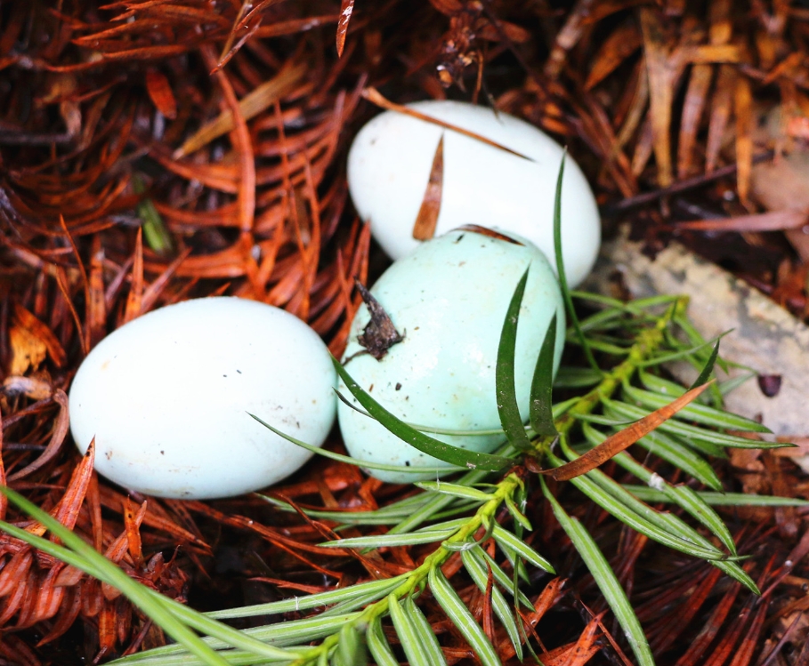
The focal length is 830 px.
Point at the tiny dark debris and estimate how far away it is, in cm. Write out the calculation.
Pixel: (377, 327)
Edges: (358, 280), (384, 356)
Size in pixels = √((384 - 358)² + (356 - 280)²) = 80 px
Physical size ≈ 1.7 cm
Depth = focal length · physical size / size in pixels = 830 · 1.7 / 80 = 17.6 cm
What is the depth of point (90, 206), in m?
0.21
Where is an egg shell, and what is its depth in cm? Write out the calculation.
Pixel: (203, 398)
Edges: (72, 420), (334, 377)
Size in pixels = √((334 - 72)² + (420 - 377)²) = 266 px
Physical size ≈ 5.6 cm
Depth = focal length · physical size / size in pixels = 830 · 5.6 / 266 = 17.5 cm
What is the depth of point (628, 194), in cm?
22.7
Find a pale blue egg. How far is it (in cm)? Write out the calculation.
Pixel: (448, 344)
Edges: (369, 472), (521, 239)
Size in pixels = √((521 - 369)² + (472 - 239)²) = 278 px
Physical size ≈ 5.9 cm
Depth = focal length · physical size / size in pixels = 830 · 5.9 / 278 = 17.6 cm
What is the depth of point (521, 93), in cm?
23.0
